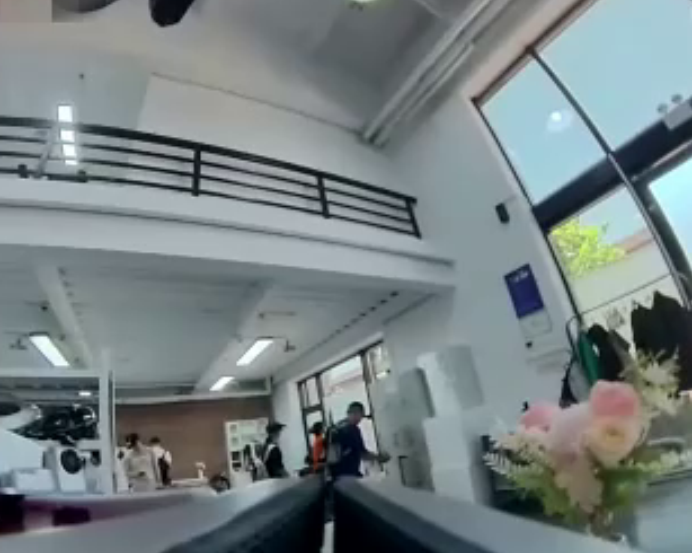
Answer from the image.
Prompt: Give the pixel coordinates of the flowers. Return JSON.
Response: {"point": [591, 450]}

